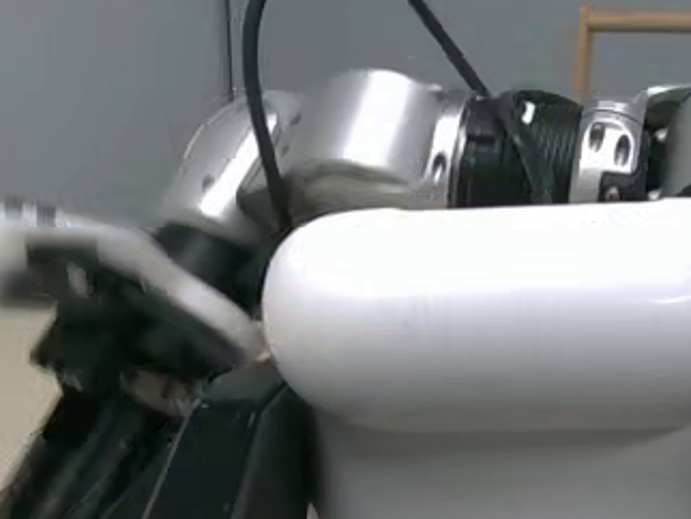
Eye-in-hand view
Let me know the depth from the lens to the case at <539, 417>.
80 millimeters
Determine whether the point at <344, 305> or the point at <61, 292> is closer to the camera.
the point at <344, 305>
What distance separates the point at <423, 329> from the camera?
78 millimeters
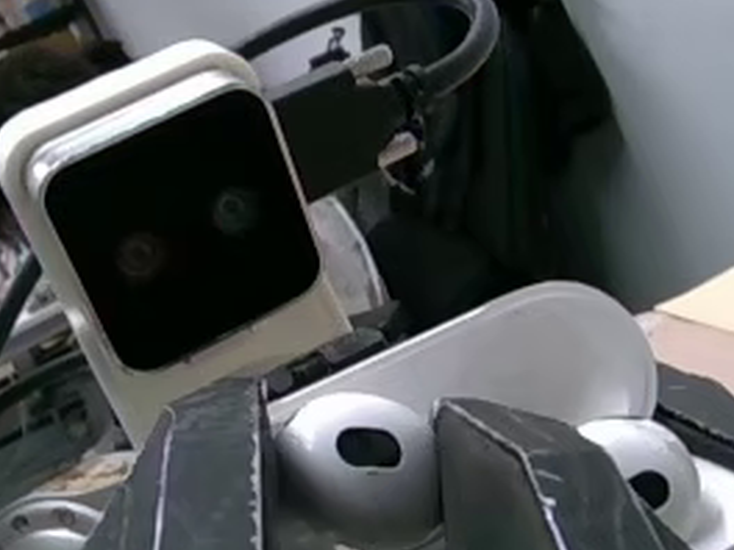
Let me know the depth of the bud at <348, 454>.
98 millimeters
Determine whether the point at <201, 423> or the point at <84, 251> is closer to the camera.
the point at <201, 423>
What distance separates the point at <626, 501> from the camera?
75 millimeters
